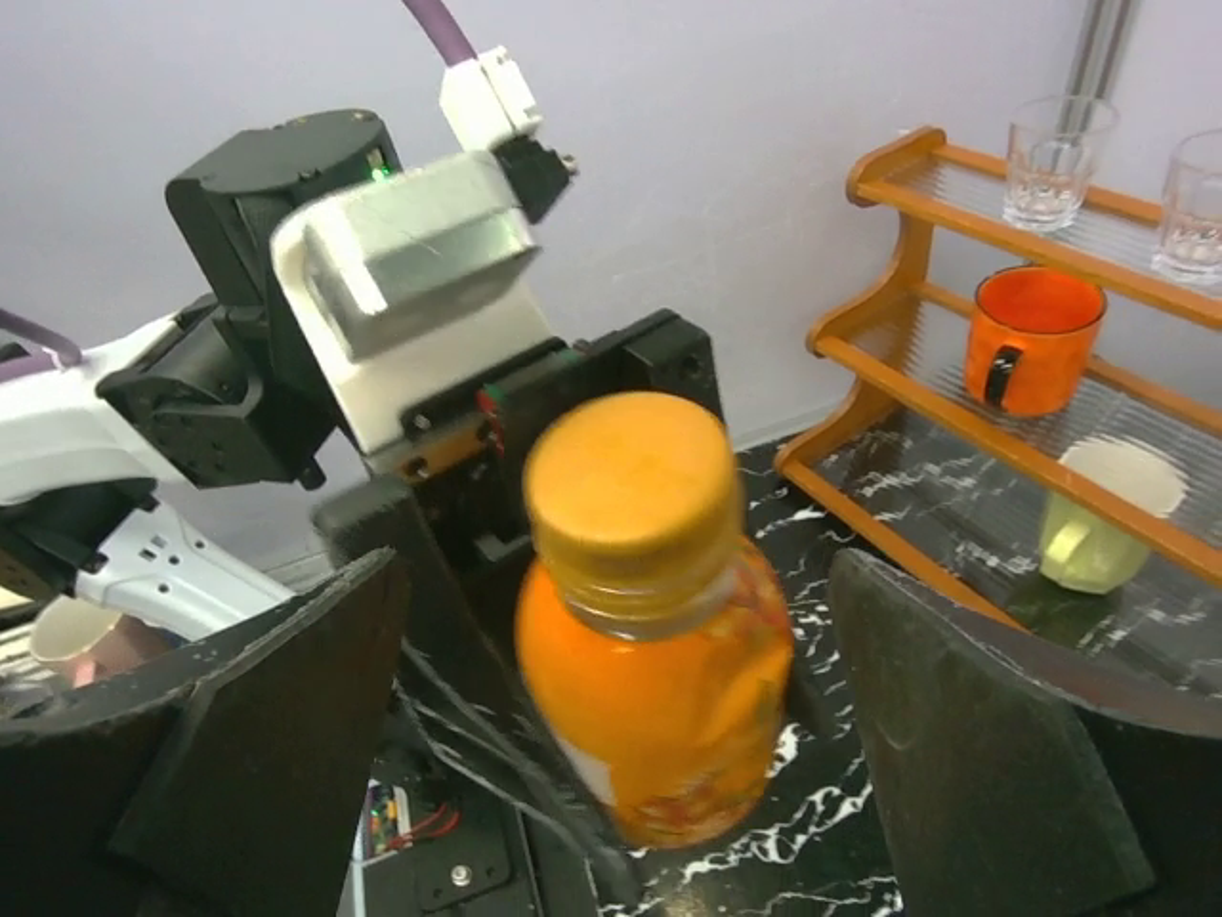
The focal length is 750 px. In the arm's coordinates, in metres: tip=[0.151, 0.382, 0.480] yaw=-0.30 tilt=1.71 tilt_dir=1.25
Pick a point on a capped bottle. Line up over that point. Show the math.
Capped bottle: at (659, 709)
Going straight down, the gripper lands at: (609, 563)
Error right in the picture ≈ 0.005 m
Error up in the picture ≈ -0.017 m
Picture right, in the arm's axes = (cos(yaw), sin(yaw)) = (cos(-0.30), sin(-0.30)) = (0.955, -0.296)
Picture up, in the arm's axes = (-sin(yaw), cos(yaw)) = (0.296, 0.955)
Move = error right * picture right + error up * picture up = 0.005 * (0.955, -0.296) + (-0.017) * (0.296, 0.955) = (0.000, -0.018) m
New position = tip + move = (0.151, 0.382) + (0.000, -0.018) = (0.151, 0.364) m
Distance to move = sqrt(0.000^2 + (-0.018)^2) = 0.018 m
Lined up to begin with (within 0.02 m)? 0.018 < 0.02, so yes
